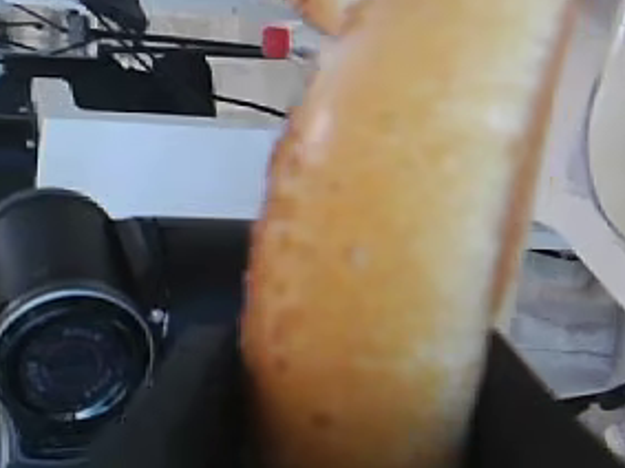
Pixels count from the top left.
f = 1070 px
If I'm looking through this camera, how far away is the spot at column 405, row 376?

98mm

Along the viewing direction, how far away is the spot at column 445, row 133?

99mm

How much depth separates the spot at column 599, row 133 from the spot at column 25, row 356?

110mm

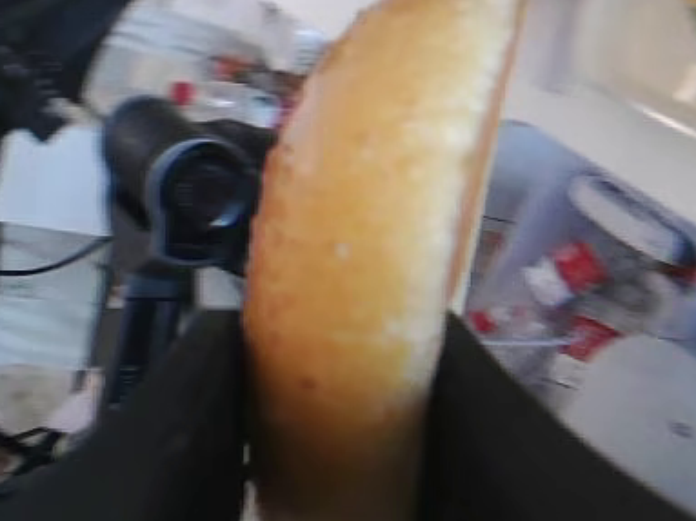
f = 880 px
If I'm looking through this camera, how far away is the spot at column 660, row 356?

680mm

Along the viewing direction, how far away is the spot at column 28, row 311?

1367mm

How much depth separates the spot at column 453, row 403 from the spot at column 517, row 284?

1173mm

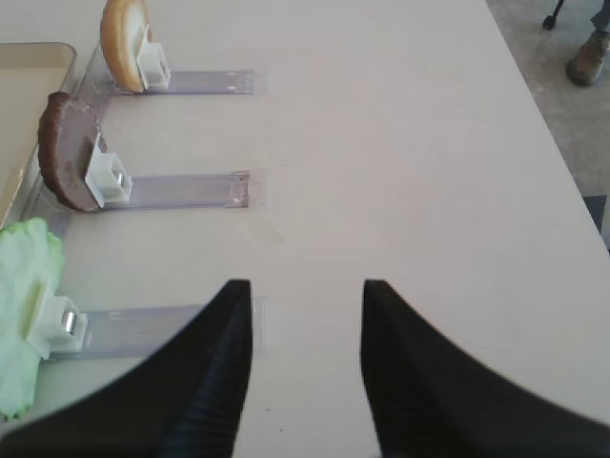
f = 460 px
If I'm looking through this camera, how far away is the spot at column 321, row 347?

325mm

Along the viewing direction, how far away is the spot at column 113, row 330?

332mm

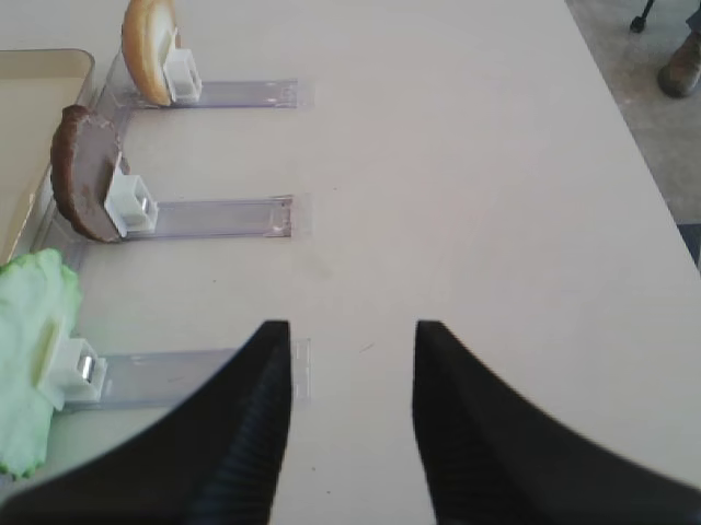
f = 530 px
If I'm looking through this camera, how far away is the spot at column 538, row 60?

521mm

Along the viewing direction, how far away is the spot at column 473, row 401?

83mm

